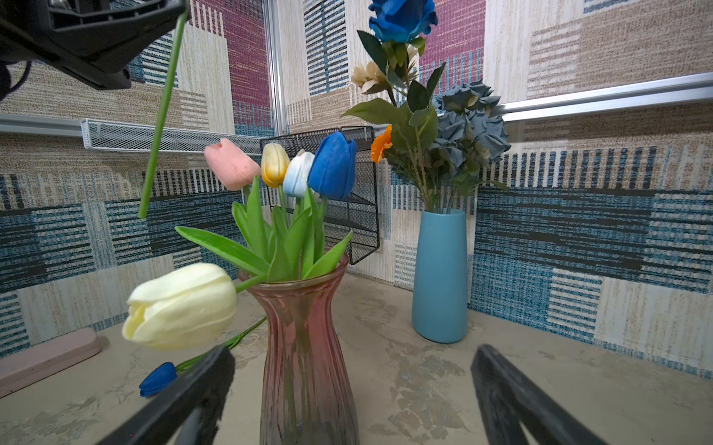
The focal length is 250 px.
Prompt: With a horizontal ruler's zero at the left edge of the photo, which has the larger reading, the tall blue vase or the pink tulip at pixel column 234, row 162? Return JSON.
Response: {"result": "the tall blue vase"}

Prompt: Nudge the blue tulip at pixel column 332, row 173 a little rightward in the picture: are the tall blue vase and the blue tulip at pixel column 332, row 173 then further apart or closer together? Return JSON.
Response: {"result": "closer together"}

Prompt: Does the pink tulip at pixel column 234, row 162 come before or after the image centre in a left-to-right scan? Return JSON.
Response: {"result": "before"}

Prompt: Suppose a depth-based mist overlay is applied to the picture. Which of the blue tulip at pixel column 332, row 173 or the tall blue vase would be hidden less by the mist? Return JSON.
Response: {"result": "the blue tulip"}

